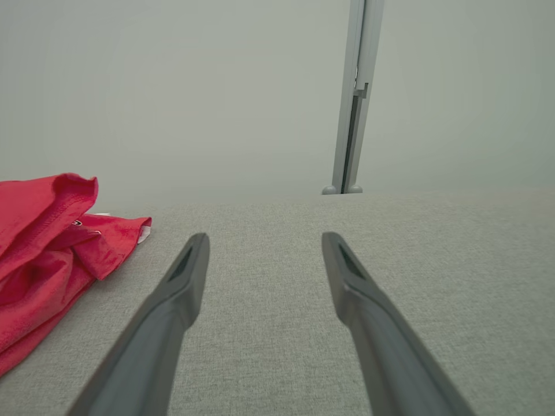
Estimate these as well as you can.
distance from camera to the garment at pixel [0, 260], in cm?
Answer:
19.3 cm
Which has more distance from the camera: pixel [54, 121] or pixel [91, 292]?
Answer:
Pixel [54, 121]
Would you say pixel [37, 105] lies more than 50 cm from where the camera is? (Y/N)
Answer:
Y
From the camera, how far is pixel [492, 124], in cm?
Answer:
75.9 cm
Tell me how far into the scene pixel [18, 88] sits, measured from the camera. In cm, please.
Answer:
61.3 cm
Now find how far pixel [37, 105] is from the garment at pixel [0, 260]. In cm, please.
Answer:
62.9 cm
